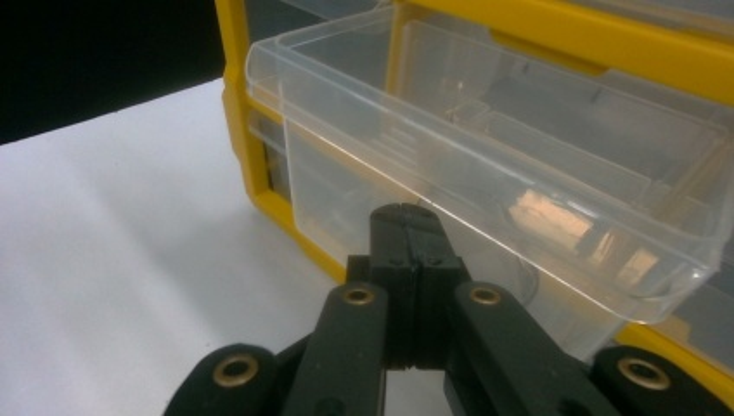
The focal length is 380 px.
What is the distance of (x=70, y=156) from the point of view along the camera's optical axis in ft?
1.224

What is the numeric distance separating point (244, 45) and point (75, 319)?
0.216 meters

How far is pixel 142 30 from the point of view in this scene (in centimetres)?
43.5

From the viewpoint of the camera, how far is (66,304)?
261 mm

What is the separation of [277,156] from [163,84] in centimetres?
29.1

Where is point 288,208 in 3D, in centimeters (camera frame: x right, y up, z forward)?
(-6.4, -0.1, 31.0)

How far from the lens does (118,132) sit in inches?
16.02

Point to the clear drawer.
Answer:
[485,165]

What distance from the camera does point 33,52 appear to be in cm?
38.5

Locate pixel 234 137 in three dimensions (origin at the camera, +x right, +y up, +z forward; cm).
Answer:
(-10.1, 5.4, 28.8)

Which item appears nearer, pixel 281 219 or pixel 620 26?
pixel 620 26

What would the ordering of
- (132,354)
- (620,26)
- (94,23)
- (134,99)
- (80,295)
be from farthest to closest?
(134,99) → (94,23) → (80,295) → (132,354) → (620,26)

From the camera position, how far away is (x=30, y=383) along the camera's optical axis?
0.223m

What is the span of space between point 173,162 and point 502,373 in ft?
1.297

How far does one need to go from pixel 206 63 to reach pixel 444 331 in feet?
1.746

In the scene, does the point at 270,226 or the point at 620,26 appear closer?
the point at 620,26

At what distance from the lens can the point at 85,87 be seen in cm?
42.5

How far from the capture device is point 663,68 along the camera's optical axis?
9.8cm
